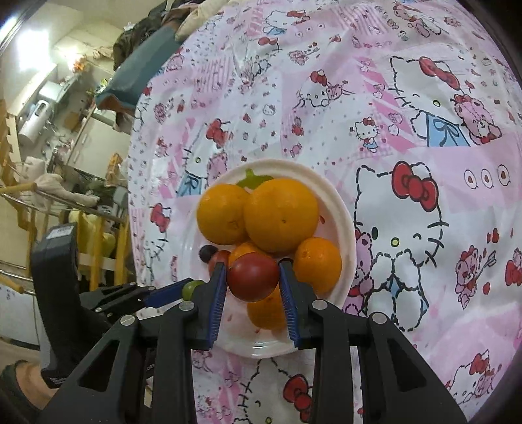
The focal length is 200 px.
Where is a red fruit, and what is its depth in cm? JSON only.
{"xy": [253, 277], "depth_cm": 11.3}
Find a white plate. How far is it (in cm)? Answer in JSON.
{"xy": [241, 339], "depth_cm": 16.8}
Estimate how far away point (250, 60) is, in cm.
28.0
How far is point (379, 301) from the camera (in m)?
0.12
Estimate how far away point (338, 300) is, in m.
0.13
